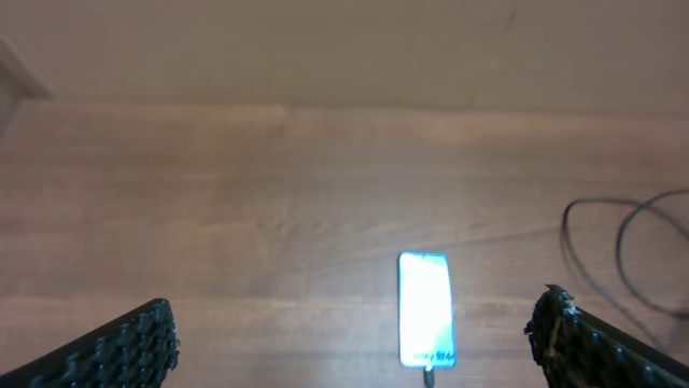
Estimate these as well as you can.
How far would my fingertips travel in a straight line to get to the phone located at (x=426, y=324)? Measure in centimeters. 43.8
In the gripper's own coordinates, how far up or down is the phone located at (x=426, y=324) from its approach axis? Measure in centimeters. 30.8 down
